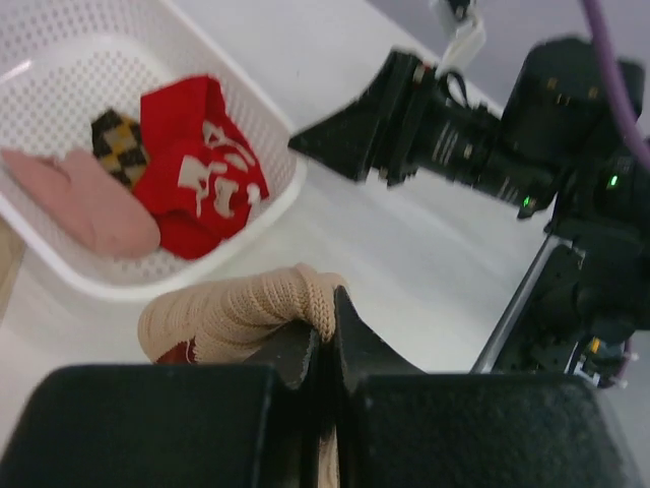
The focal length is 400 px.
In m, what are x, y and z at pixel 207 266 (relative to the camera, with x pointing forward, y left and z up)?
(0.320, 0.099, -0.017)

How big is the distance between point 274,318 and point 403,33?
2.018ft

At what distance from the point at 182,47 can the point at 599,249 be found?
1.451 ft

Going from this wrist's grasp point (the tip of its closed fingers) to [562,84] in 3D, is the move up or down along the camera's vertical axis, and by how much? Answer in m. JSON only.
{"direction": "up", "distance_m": 0.108}

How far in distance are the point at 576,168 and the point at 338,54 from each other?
396 mm

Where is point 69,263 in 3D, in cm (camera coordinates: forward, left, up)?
(30.5, 20.2, -1.4)

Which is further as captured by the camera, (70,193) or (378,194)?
(378,194)

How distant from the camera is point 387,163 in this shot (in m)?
0.315

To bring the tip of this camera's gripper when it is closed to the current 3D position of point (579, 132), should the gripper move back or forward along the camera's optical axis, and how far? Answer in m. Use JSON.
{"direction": "forward", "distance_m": 0.087}

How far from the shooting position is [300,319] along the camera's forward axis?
0.109 metres

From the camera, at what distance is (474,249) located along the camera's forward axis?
490 mm

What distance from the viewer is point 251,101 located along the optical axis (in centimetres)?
40.2

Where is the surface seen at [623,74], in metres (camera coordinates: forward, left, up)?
(0.216, -0.161, 0.094)

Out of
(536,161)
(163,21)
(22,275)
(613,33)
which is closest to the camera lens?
(536,161)

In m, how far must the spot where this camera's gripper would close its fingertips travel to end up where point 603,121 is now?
0.202

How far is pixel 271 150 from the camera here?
1.385 ft

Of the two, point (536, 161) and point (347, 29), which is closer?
point (536, 161)

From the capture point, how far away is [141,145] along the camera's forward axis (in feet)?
1.349

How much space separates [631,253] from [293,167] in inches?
11.01

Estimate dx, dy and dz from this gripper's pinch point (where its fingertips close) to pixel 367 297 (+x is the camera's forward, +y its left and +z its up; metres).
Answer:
(0.285, -0.042, -0.037)

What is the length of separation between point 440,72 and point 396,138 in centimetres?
5.9

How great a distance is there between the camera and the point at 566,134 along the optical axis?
239mm

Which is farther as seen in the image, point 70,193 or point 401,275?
point 401,275

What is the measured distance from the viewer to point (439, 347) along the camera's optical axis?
43.3cm

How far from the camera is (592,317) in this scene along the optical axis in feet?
1.207

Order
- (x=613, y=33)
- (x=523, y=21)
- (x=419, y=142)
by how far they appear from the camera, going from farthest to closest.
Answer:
1. (x=523, y=21)
2. (x=613, y=33)
3. (x=419, y=142)

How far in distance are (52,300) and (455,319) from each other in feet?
1.340
